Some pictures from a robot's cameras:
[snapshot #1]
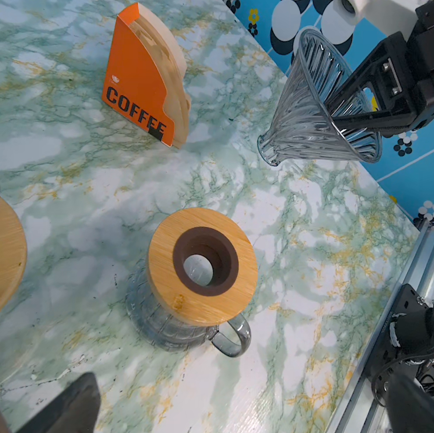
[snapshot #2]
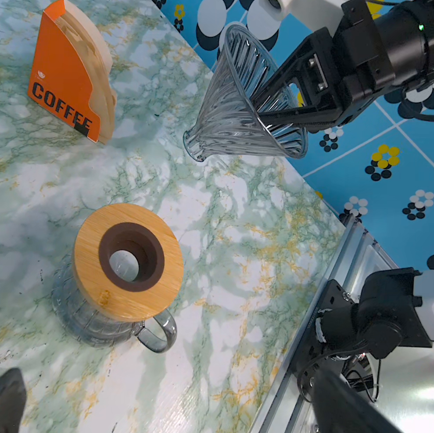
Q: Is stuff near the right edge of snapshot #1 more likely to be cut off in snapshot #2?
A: no
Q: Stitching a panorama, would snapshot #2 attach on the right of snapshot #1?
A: yes
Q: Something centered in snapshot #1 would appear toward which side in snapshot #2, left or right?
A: left
